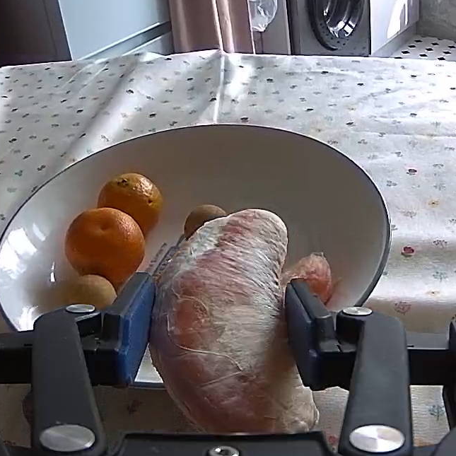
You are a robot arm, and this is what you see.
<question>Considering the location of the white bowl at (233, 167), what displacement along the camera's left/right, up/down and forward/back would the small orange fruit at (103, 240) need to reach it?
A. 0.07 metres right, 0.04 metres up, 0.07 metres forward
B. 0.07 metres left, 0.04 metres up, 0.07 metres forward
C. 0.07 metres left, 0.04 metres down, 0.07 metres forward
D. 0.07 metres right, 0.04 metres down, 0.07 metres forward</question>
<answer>A</answer>
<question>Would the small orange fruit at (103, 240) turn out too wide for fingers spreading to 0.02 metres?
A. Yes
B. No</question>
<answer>A</answer>
